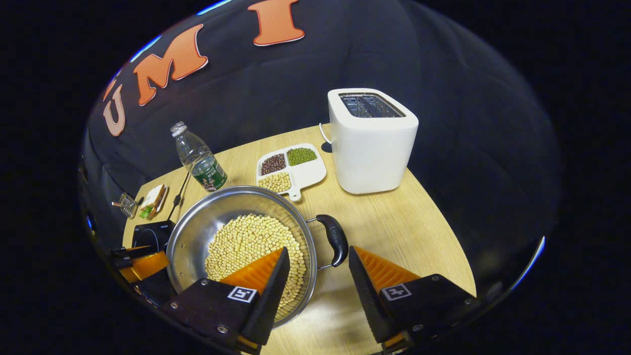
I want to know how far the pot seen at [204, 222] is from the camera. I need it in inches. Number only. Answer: 8.5
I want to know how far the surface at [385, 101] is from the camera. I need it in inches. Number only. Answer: 9.0
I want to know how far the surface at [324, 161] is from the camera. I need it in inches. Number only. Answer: 12.7
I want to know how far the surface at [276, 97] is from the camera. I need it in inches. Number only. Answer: 17.7
